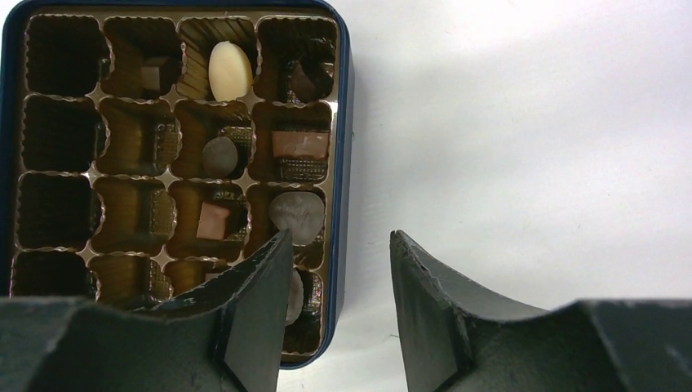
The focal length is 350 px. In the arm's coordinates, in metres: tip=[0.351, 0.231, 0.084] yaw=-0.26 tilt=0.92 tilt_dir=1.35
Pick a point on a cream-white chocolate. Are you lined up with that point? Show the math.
Cream-white chocolate: at (229, 63)
Going straight down, the gripper lands at: (348, 227)
Gap right in the image ≈ -0.068 m
Gap up in the image ≈ 0.096 m
Image right, in the arm's axes = (cos(yaw), sin(yaw)) = (cos(-0.26), sin(-0.26)) = (0.966, -0.257)
Image up, in the arm's axes = (-sin(yaw), cos(yaw)) = (0.257, 0.966)
Move = gap right × image right + gap up × image up = -0.068 × (0.966, -0.257) + 0.096 × (0.257, 0.966) = (-0.041, 0.110) m
New position = tip + move = (0.351, 0.231) + (-0.041, 0.110) = (0.310, 0.341) m
Length of the move = √((-0.041)² + 0.110²) = 0.117 m
Lined up (within 0.02 m)? 0.117 ≥ 0.02, so no
